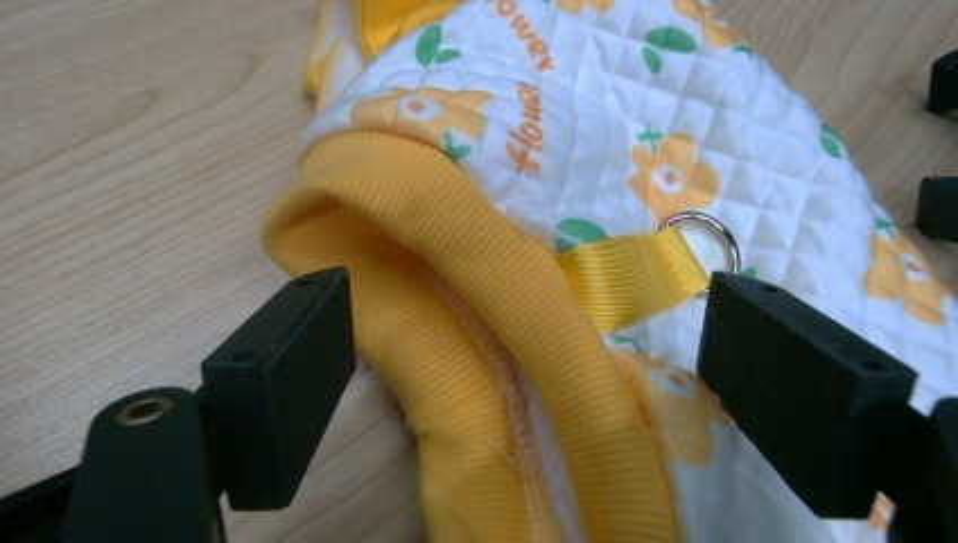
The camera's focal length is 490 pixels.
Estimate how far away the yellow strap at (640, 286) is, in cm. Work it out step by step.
True size: about 2.0 cm
Endpoints: (618, 235), (653, 316)
Size in the image = sqrt((653 - 618)^2 + (316 - 235)^2) = 88 px
Distance from the camera = focal length * true size / size in the image = 490 * 2.0 / 88 = 11.1 cm
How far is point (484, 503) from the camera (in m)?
0.10
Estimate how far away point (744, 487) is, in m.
0.08
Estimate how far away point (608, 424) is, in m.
0.09
